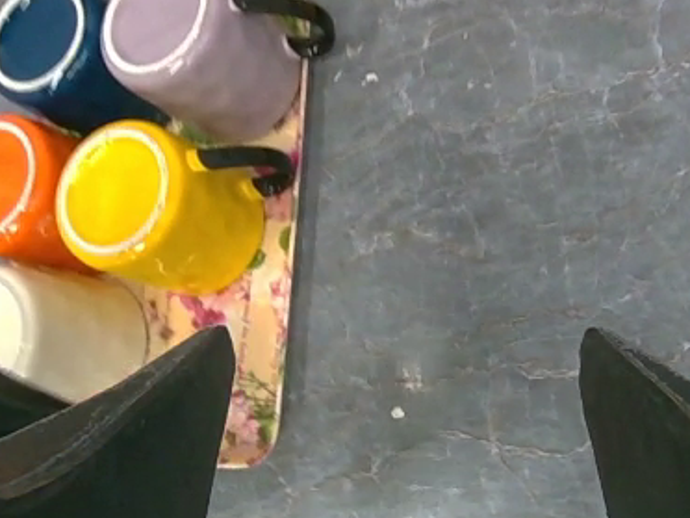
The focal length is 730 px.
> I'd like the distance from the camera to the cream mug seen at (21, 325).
Approximately 40.2 cm.
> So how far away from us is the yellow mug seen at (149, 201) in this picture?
The camera is 38.4 cm from the yellow mug seen at (149, 201).
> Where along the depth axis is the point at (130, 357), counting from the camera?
Maybe 46.0 cm.
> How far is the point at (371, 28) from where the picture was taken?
Around 45.5 cm.
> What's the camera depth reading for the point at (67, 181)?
It's 40.6 cm away.
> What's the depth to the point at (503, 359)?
Its depth is about 38.4 cm.
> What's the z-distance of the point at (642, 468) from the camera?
That's 10.5 cm.
